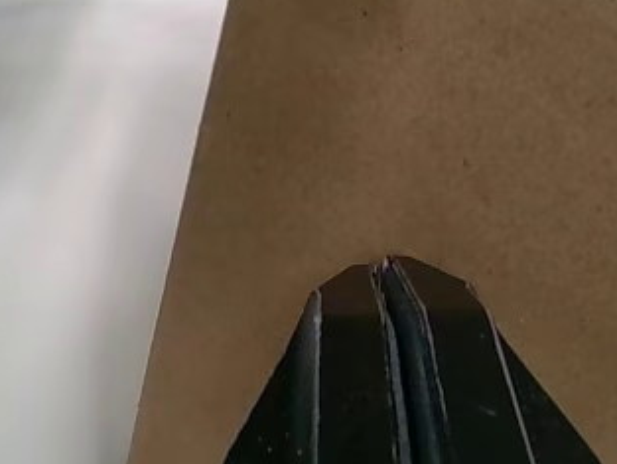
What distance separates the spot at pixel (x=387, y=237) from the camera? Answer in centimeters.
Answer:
approximately 9.7 cm
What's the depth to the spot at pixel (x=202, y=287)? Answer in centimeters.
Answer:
approximately 10.8 cm
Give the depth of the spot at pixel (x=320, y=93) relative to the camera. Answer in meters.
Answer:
approximately 0.095 m
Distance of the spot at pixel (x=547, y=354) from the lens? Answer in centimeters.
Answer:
approximately 9.6 cm
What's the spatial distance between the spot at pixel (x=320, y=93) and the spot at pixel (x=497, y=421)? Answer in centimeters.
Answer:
approximately 4.7 cm
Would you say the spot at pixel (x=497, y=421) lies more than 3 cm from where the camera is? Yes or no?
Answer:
yes
